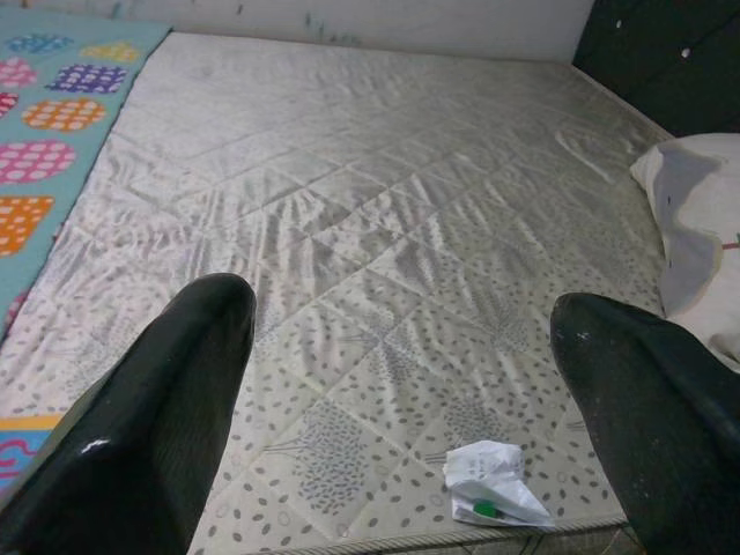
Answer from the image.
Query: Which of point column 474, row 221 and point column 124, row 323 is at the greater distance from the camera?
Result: point column 474, row 221
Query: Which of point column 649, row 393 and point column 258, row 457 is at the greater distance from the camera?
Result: point column 258, row 457
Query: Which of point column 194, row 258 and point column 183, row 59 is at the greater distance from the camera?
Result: point column 183, row 59
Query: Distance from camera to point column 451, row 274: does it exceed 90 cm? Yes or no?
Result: no
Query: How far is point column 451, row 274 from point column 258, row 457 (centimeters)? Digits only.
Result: 34
